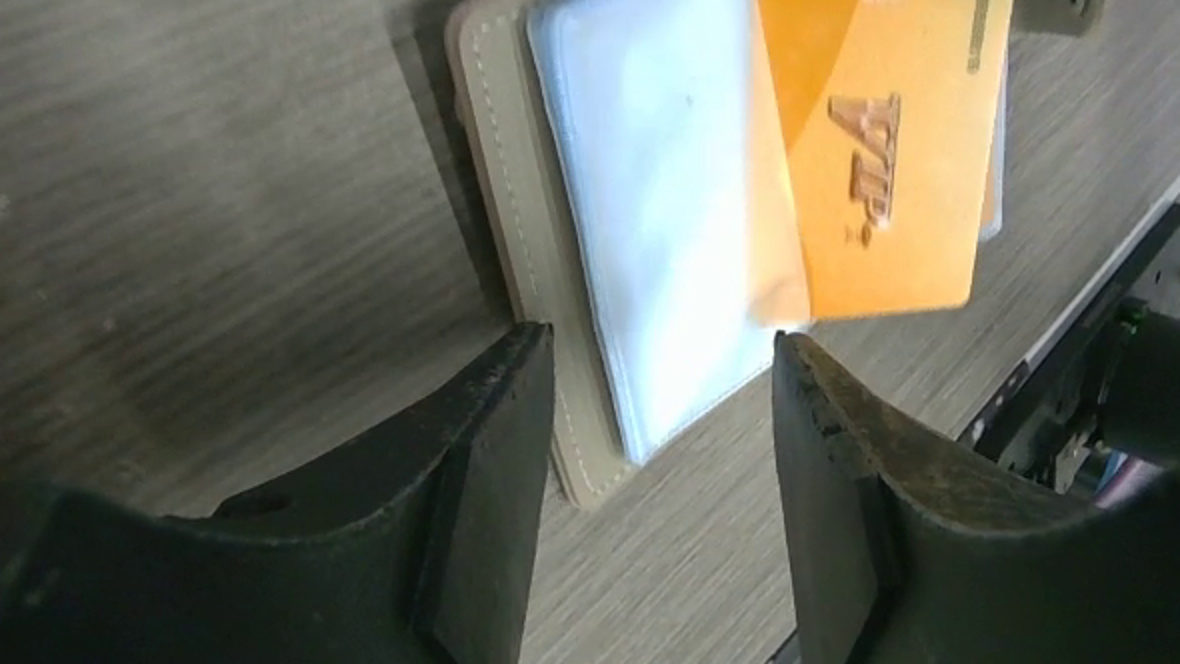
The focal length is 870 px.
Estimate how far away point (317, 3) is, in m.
0.117
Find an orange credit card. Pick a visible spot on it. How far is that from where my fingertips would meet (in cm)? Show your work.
Where the fingertips would meet: at (659, 345), depth ≈ 14.9 cm
Orange credit card: at (883, 37), depth ≈ 16.8 cm
Forward = object depth − fingertip depth = 16.8 − 14.9 = 1.9 cm
Right of the fingertips ≈ 4.3 cm
Down from the fingertips ≈ -5.8 cm
Straight-line distance = √(forward² + right² + down²) = √(1.9² + 4.3² + (-5.8)²) = 7.5 cm
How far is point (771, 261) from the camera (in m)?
0.181
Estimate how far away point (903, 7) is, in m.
0.167
